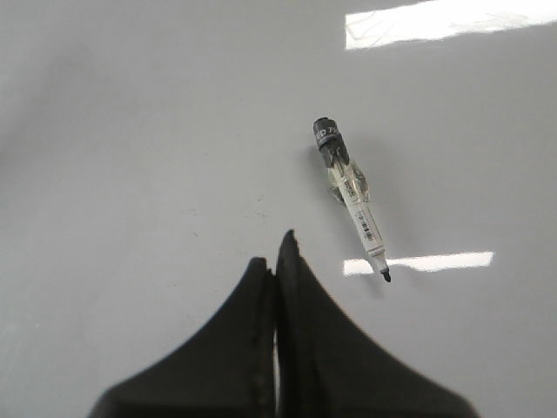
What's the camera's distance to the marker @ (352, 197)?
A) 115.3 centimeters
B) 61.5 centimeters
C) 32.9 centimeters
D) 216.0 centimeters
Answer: C
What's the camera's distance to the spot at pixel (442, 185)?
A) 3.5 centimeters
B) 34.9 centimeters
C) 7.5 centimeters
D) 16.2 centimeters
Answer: B
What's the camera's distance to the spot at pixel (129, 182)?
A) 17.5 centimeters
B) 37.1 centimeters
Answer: B
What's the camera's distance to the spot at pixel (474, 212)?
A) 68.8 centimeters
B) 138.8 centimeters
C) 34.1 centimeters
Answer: C
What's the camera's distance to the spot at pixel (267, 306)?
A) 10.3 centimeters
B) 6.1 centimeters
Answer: A
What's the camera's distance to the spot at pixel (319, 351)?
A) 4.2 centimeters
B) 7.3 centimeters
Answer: B
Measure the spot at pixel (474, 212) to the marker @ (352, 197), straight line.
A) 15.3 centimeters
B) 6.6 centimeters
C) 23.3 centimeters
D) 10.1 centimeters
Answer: D
